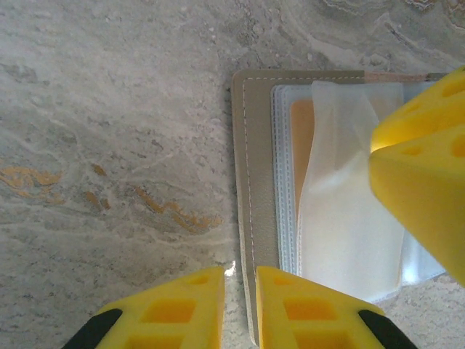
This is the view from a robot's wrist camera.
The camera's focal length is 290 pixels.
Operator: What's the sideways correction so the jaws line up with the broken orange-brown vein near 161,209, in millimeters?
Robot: For the broken orange-brown vein near 161,209: 27 mm left.
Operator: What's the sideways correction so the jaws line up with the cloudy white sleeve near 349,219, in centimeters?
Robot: Roughly 4.6 cm right.
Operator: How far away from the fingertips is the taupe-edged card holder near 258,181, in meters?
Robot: Something like 0.037 m.
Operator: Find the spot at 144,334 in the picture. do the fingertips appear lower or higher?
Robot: The fingertips are higher in the picture.
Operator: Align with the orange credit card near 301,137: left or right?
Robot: I'm going with right.
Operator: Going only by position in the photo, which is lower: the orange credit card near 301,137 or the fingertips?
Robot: In the photo, the fingertips appear lower than the orange credit card near 301,137.
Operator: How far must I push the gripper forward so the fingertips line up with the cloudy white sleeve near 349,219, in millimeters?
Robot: 32 mm ahead.
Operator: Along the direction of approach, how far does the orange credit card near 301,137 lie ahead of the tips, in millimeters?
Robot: 37 mm or so.
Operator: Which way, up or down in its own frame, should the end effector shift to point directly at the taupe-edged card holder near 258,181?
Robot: In the end effector's frame, the vertical direction toward the taupe-edged card holder near 258,181 is up.
